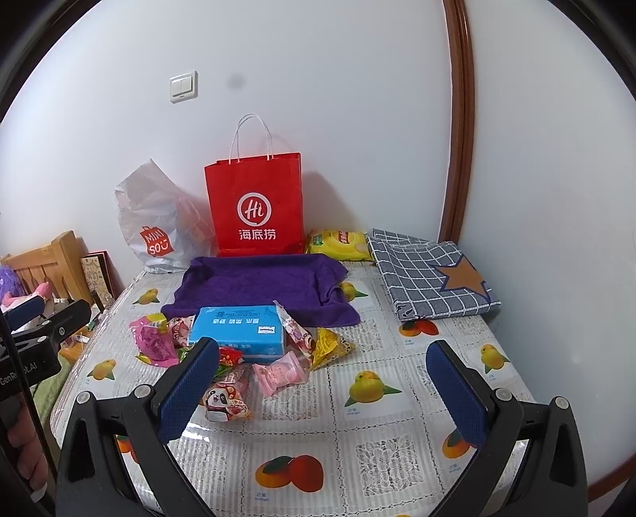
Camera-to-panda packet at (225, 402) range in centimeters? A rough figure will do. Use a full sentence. In this image, the depth of the panda packet at (225, 402) is roughly 26 centimeters.
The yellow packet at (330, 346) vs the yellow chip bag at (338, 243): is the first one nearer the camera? yes
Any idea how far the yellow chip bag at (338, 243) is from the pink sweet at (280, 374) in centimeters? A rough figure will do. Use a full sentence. Going straight from the yellow chip bag at (338, 243) to the pink sweet at (280, 374) covers 40 centimeters.
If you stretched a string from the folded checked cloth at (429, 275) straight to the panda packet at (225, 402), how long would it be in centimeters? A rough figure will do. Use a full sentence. Measured in 3D, the distance from the folded checked cloth at (429, 275) to the panda packet at (225, 402) is 51 centimeters.
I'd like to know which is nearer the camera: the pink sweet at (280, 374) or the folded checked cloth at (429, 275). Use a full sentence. The nearer to the camera, of the pink sweet at (280, 374) and the folded checked cloth at (429, 275), is the pink sweet.
